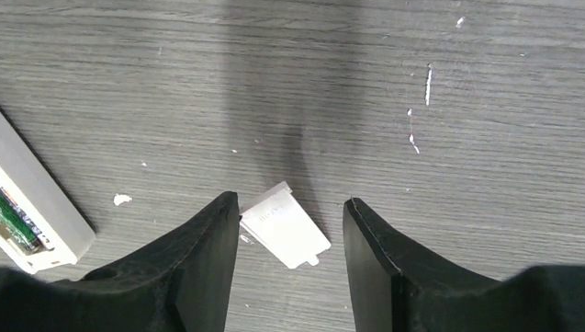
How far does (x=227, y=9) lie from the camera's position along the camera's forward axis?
0.146 m

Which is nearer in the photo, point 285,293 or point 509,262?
point 509,262

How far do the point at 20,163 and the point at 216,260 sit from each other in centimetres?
13.3

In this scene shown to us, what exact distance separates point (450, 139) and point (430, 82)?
0.027 m

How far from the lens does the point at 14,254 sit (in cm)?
20.1

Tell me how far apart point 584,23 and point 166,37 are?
152mm

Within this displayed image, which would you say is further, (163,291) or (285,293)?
(285,293)

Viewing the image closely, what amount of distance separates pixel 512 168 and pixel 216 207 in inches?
4.93

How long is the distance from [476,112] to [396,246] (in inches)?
3.47

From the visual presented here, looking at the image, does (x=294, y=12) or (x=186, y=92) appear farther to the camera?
(x=186, y=92)

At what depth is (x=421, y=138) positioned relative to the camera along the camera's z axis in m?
0.164

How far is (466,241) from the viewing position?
19.0cm

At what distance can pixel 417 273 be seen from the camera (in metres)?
0.075

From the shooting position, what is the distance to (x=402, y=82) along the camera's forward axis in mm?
153

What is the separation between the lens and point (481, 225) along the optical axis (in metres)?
0.184

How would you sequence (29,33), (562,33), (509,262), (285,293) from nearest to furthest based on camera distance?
(562,33)
(29,33)
(509,262)
(285,293)

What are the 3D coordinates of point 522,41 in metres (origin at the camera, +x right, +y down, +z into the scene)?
(0.083, -0.045, 0.140)

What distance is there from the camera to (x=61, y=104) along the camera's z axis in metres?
0.175

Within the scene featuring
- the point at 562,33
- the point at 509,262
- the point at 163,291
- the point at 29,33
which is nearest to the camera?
the point at 163,291

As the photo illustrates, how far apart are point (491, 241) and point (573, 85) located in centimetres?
7.9

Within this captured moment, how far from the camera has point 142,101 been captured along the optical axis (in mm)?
170

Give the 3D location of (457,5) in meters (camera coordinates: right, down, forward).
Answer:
(0.058, -0.056, 0.136)

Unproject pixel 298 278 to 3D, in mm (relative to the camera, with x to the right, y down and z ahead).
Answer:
(3, 61, 216)
